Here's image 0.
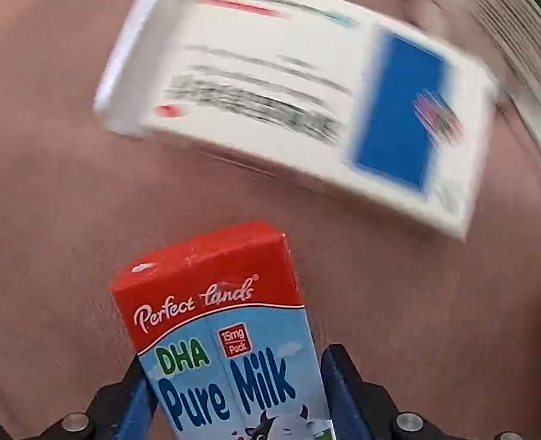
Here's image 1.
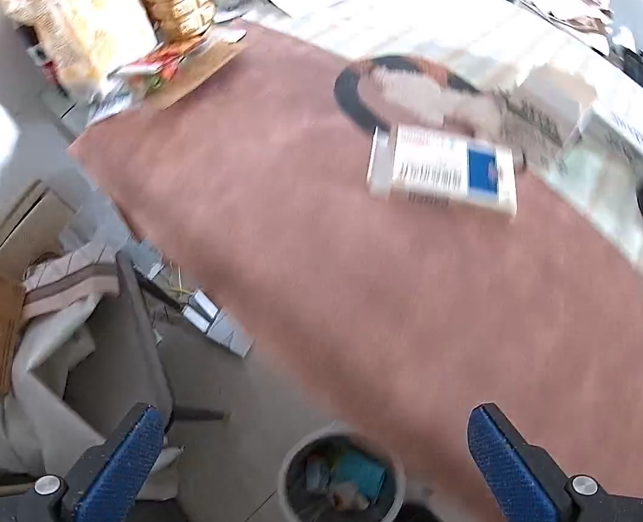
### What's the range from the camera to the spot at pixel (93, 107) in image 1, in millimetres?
around 403 millimeters

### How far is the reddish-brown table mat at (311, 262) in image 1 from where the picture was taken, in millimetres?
around 301 millimeters

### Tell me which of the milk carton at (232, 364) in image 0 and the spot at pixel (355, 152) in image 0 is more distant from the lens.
the spot at pixel (355, 152) in image 0

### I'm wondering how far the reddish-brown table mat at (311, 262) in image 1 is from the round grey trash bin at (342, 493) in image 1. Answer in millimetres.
around 654 millimeters

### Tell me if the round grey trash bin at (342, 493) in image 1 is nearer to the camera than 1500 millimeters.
yes

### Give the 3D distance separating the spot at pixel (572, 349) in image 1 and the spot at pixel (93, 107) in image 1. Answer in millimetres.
around 604 millimeters

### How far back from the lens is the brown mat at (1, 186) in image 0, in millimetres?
around 132 millimeters

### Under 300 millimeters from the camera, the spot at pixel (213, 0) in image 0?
yes

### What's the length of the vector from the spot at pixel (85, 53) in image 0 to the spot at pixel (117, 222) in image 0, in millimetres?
around 80 millimeters

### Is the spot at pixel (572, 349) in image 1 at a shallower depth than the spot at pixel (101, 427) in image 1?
yes

